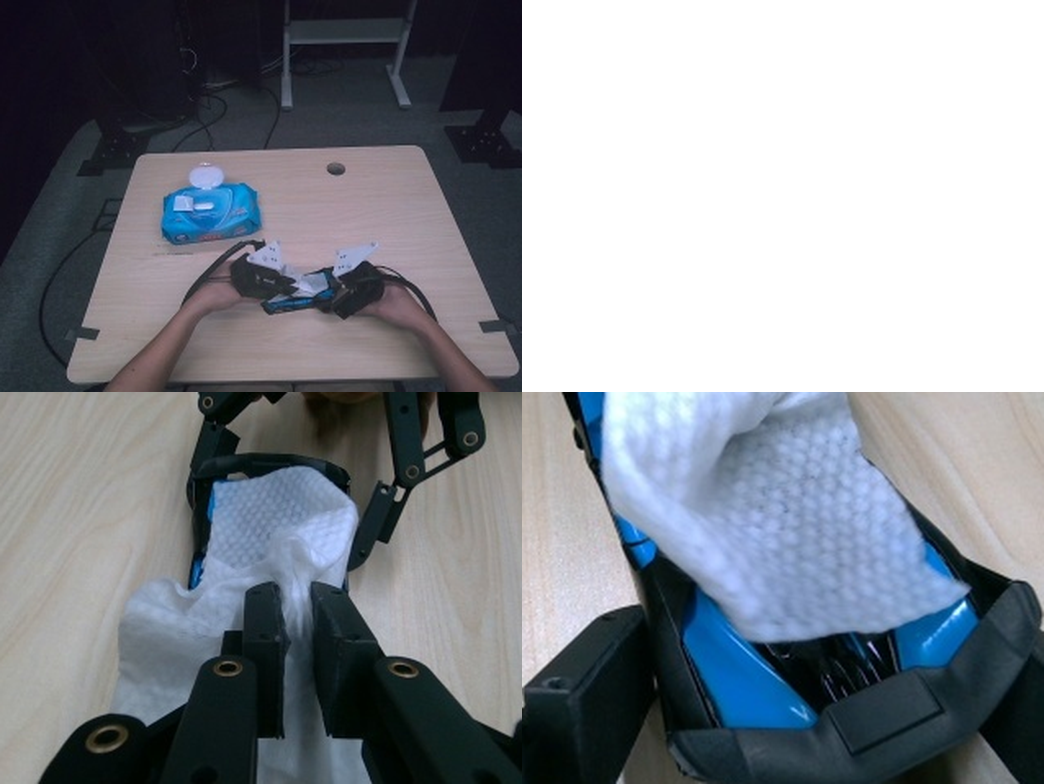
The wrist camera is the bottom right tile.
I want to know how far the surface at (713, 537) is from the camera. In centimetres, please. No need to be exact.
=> 7
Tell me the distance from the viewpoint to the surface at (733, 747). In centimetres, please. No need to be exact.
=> 6
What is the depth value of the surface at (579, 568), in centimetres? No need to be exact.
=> 12
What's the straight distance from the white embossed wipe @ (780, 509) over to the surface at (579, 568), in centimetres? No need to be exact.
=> 7
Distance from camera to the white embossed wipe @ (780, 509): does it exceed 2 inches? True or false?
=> True
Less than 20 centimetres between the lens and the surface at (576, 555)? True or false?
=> True
